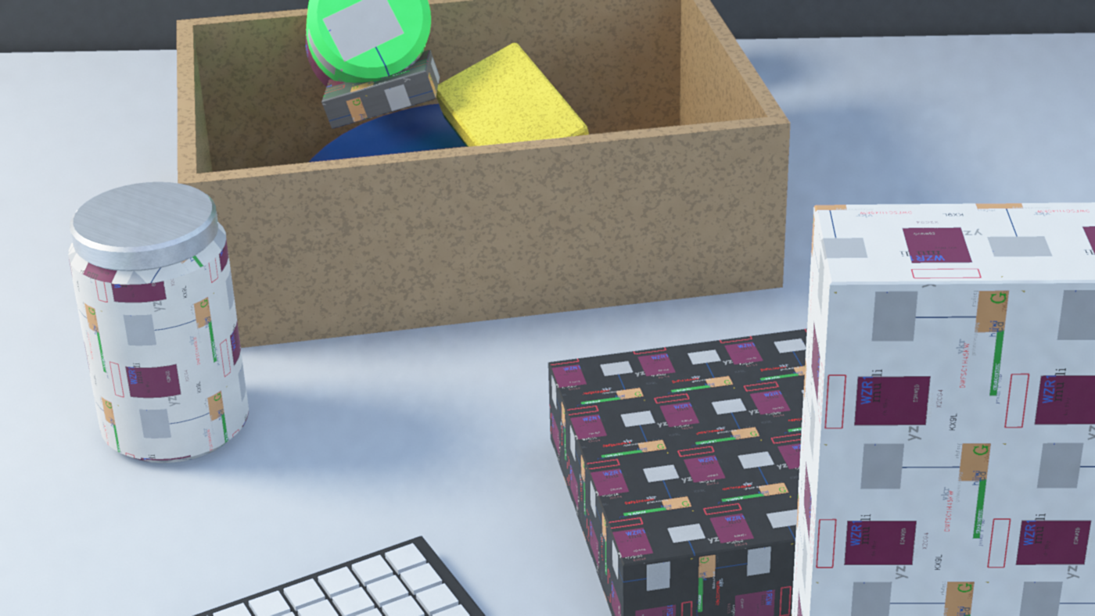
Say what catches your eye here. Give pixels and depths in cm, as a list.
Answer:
- sponge (506, 102): 125.0 cm

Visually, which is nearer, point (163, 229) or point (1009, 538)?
point (1009, 538)

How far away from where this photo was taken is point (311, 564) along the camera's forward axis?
100.0 cm

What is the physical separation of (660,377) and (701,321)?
0.160m

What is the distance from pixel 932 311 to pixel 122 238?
1.685ft

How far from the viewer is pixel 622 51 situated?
140.1 cm

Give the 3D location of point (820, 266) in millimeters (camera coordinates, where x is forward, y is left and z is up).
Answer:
(682, -100, 15)

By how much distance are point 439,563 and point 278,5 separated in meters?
0.744

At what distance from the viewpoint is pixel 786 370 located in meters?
1.049

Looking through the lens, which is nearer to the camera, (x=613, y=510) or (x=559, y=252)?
(x=613, y=510)

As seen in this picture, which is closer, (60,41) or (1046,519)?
(1046,519)

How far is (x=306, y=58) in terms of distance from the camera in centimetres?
136.1

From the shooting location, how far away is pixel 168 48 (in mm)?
1608

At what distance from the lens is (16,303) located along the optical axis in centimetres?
124.2

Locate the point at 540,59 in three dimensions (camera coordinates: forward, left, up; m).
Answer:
(1.393, 0.006, 0.186)

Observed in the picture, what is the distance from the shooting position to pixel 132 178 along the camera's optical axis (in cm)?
139.4

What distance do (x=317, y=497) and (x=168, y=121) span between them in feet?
1.722

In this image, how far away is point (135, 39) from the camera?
160.4cm
